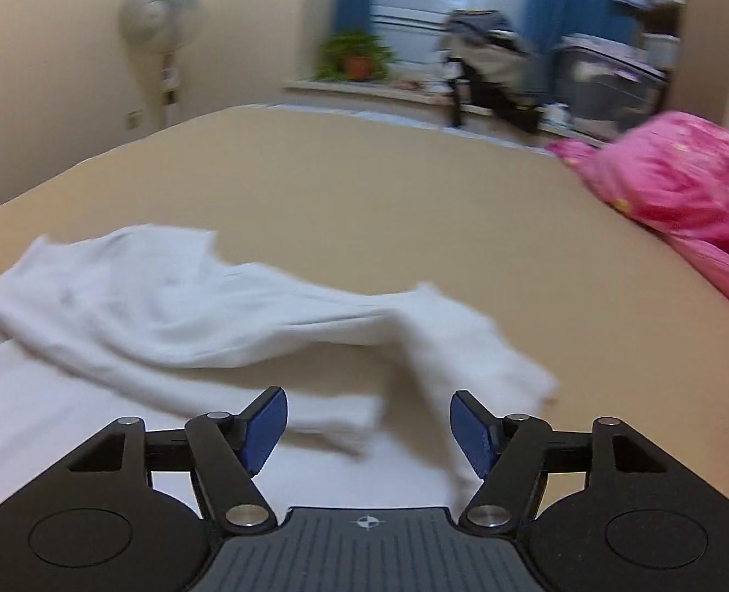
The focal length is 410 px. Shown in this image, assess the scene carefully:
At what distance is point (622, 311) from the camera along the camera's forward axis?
0.474 metres

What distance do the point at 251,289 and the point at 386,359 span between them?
14.9cm

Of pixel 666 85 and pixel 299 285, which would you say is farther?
pixel 666 85

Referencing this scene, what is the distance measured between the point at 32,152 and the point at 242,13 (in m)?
1.214

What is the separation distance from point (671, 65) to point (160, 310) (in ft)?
7.856

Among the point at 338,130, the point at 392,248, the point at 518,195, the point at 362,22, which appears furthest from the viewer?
the point at 362,22

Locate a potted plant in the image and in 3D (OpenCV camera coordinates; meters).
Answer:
[356,59], at (-0.046, -1.313, 2.012)

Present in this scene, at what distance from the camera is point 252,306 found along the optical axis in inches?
13.08

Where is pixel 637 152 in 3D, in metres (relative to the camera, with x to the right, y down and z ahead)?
(0.716, -0.383, 0.861)

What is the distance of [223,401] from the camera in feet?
0.824

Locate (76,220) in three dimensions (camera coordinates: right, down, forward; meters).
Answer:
(-0.439, -0.117, 0.507)

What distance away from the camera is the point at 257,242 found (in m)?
0.497

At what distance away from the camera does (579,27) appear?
1.832 meters

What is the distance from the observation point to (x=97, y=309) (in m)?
0.312

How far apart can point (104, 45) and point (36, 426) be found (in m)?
2.001

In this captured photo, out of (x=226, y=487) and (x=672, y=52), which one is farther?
(x=672, y=52)

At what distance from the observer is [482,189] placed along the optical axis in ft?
2.651

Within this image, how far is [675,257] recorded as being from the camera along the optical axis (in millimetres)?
705
